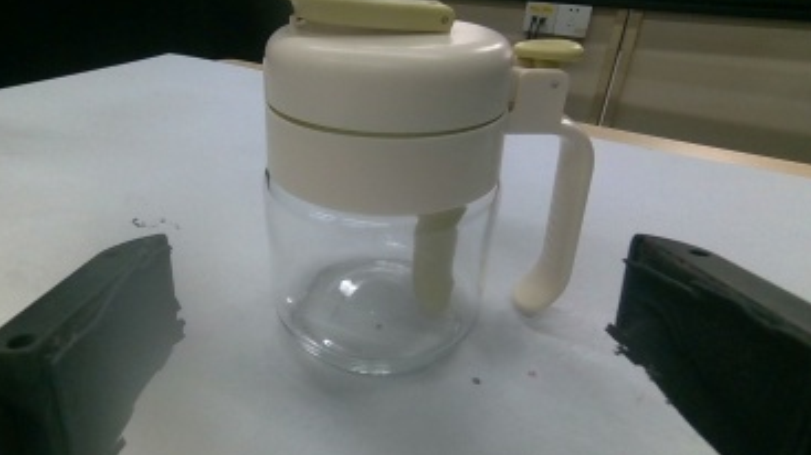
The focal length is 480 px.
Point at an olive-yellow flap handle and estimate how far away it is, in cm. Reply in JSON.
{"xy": [332, 5], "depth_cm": 13.2}
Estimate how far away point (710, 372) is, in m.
0.066
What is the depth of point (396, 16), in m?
0.133
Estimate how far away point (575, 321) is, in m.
0.204
